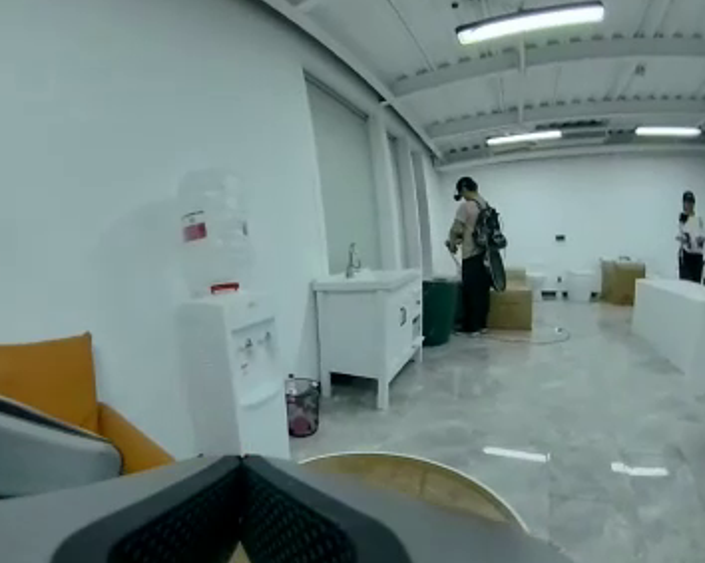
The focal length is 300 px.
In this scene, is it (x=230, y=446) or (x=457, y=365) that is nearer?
(x=230, y=446)

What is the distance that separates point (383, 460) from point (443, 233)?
18.017ft

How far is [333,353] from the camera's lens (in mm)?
1918

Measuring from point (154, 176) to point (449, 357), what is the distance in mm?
2562

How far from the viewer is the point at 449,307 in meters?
2.892

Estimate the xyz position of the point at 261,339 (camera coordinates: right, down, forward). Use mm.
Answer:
(-323, 212, 1053)

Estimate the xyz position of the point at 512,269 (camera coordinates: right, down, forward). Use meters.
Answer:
(2.019, -0.167, 3.876)

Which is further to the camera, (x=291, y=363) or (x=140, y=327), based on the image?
(x=291, y=363)

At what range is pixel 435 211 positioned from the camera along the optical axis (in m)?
5.536

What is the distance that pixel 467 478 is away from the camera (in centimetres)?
60.1

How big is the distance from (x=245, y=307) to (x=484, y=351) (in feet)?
8.038

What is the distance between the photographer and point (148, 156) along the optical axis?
93.2 centimetres

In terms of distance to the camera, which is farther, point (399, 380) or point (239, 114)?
point (399, 380)

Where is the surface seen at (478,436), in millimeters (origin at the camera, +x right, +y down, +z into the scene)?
(687, 759, 1477)

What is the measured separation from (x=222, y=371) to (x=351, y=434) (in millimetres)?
894

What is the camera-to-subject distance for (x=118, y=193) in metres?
0.820

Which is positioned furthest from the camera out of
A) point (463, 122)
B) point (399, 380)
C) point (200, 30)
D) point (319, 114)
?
point (463, 122)

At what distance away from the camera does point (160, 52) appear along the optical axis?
3.210ft

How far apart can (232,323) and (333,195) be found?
1.900 meters

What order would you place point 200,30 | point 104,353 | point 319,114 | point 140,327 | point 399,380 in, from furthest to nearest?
1. point 319,114
2. point 399,380
3. point 200,30
4. point 140,327
5. point 104,353

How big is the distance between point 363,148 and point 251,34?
6.361ft

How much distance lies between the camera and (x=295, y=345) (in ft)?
5.718

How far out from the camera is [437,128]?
184.39 inches
